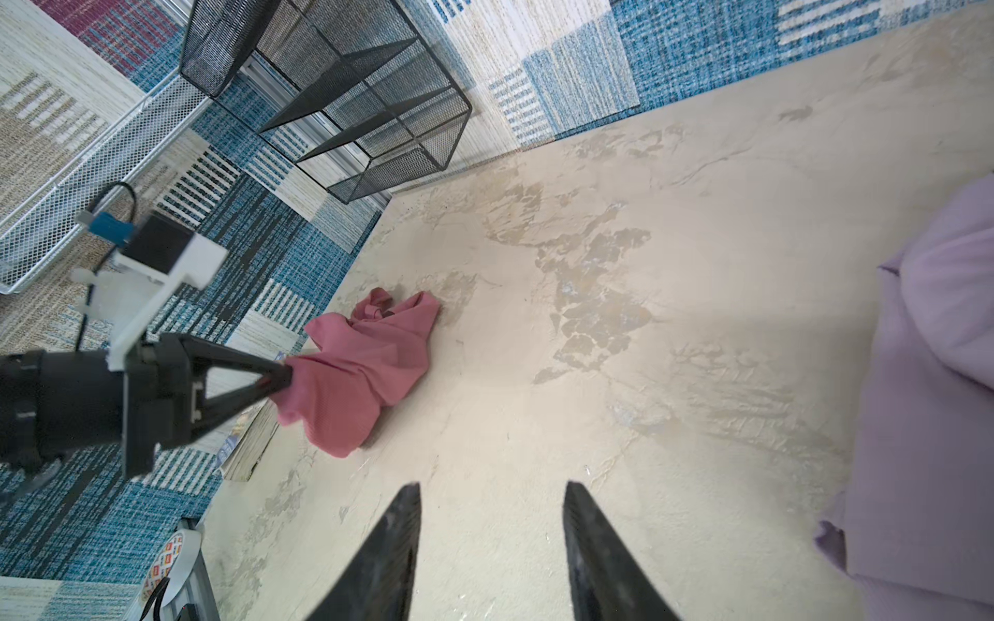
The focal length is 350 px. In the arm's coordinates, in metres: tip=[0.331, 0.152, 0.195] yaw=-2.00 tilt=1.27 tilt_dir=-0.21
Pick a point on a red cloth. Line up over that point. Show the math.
Red cloth: pixel (370, 363)
Where the gripper would land: (664, 576)
Gap right in the picture: about -0.232 m
Gap up in the picture: about 0.187 m
Picture right, in the arm's axes = (cos(yaw), sin(yaw)) = (cos(-2.00), sin(-2.00)) = (-0.416, -0.909)
Picture up, in the arm's axes = (-sin(yaw), cos(yaw)) = (0.909, -0.416)
Move = gap right * picture right + gap up * picture up = -0.232 * (-0.416, -0.909) + 0.187 * (0.909, -0.416) = (0.266, 0.133) m
Target = tip + move = (0.331, 0.152) + (0.266, 0.133) = (0.597, 0.285) m
Length of the move = sqrt(0.266^2 + 0.133^2) = 0.297 m
Lined up before moving (within 0.02 m)? 0.297 >= 0.02, so no
